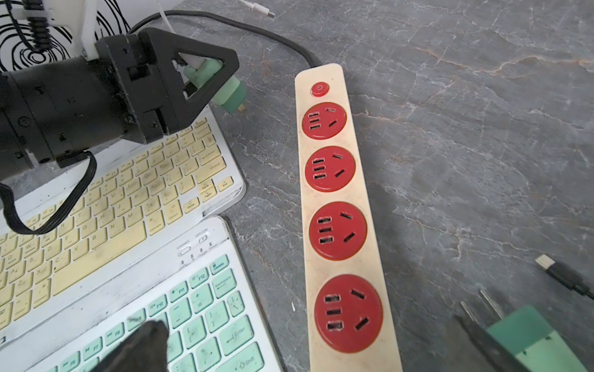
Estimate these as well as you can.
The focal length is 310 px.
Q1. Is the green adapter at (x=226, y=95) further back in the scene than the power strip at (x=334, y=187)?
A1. Yes

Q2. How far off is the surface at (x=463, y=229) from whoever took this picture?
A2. 8 in

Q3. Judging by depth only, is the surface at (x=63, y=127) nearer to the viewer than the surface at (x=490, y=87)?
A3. Yes

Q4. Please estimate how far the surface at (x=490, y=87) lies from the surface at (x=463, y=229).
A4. 5 in

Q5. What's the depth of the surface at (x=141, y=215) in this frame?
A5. 11 in

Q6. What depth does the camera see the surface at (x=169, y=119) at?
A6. 8 in

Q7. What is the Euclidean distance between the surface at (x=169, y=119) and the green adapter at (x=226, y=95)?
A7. 3 in

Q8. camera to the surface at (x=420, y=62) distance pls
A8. 11 in

